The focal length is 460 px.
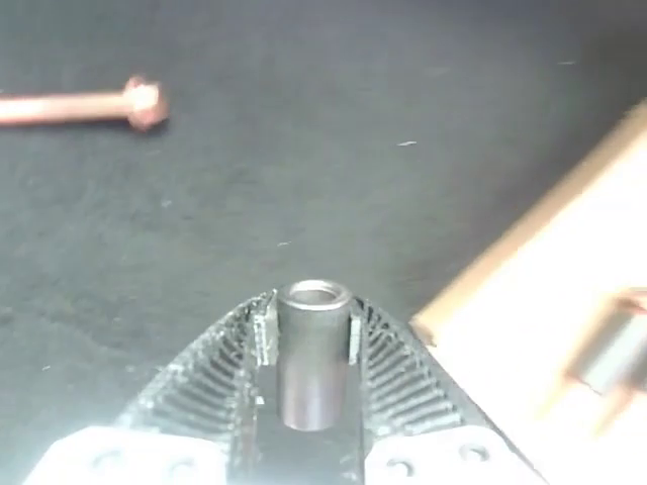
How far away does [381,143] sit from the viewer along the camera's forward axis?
0.213m

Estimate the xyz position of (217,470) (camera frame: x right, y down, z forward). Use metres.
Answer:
(-0.016, 0.037, 0.073)

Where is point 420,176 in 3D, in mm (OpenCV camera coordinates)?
(46, -28, 214)

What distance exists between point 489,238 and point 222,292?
0.416 feet

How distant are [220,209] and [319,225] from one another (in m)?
0.046

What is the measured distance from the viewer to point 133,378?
0.694ft

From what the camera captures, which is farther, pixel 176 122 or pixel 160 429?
pixel 176 122

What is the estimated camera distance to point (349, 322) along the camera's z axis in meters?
0.126

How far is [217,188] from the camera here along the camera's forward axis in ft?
0.692

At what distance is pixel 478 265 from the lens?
0.213 metres

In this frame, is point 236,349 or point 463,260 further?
point 463,260

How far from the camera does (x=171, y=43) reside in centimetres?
20.8

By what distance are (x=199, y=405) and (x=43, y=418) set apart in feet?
0.549

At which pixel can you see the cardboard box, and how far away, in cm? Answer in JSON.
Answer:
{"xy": [526, 254], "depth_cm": 20.3}

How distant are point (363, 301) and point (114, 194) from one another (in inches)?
5.38

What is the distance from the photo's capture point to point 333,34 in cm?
21.1

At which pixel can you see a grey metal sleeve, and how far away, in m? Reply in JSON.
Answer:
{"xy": [310, 364], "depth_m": 0.123}

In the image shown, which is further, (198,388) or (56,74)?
(56,74)

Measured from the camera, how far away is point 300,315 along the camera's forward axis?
11.9 cm
